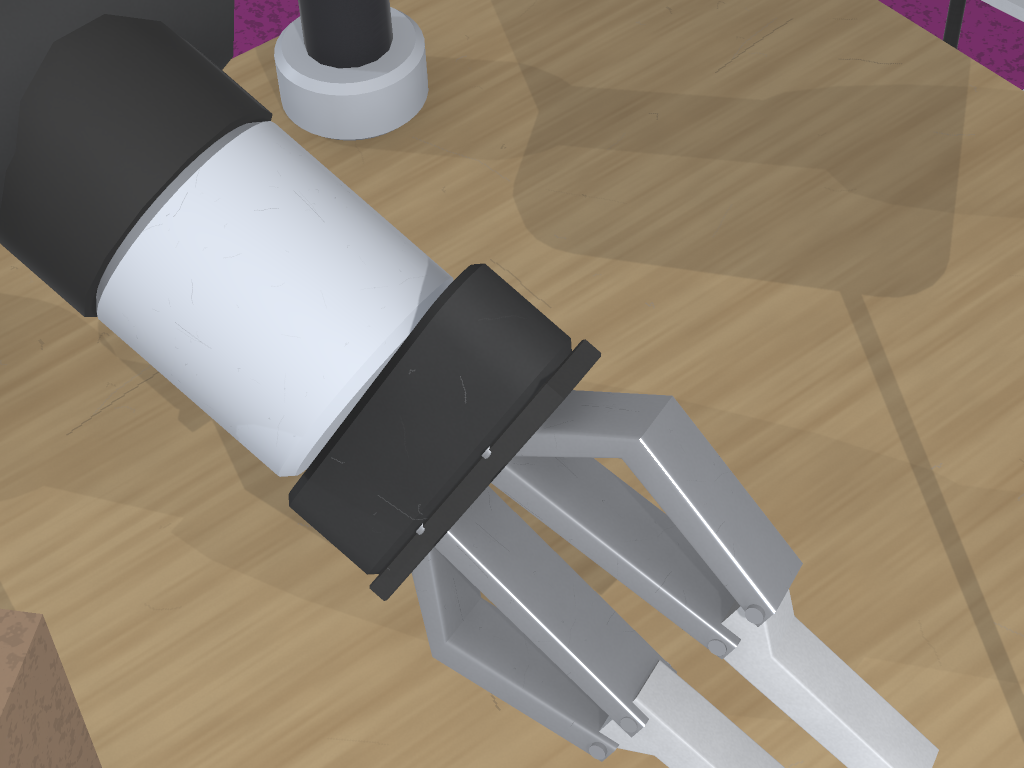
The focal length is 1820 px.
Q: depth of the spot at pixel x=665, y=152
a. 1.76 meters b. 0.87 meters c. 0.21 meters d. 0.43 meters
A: b
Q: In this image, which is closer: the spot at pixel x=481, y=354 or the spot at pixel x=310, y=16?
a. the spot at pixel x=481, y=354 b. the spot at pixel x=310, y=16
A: a
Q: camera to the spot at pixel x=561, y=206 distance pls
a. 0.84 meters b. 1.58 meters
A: a
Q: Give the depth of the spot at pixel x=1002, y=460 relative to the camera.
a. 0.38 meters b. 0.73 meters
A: b
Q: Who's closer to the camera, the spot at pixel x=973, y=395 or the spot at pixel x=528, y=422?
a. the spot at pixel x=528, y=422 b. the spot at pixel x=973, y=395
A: a
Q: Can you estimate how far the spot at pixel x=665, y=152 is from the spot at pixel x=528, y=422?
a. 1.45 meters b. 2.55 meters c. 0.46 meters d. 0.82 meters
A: c
